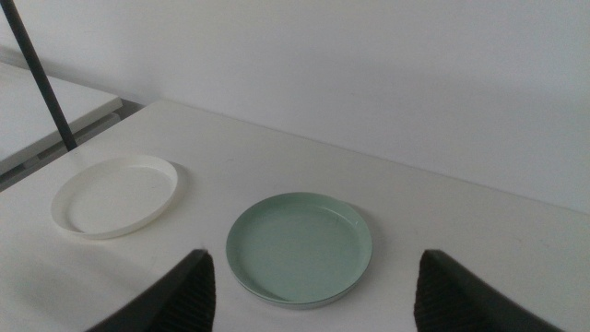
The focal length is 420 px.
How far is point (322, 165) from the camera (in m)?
0.69
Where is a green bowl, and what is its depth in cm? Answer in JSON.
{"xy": [300, 248], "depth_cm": 53.4}
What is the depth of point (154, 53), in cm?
89.4
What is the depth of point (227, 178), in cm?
66.2
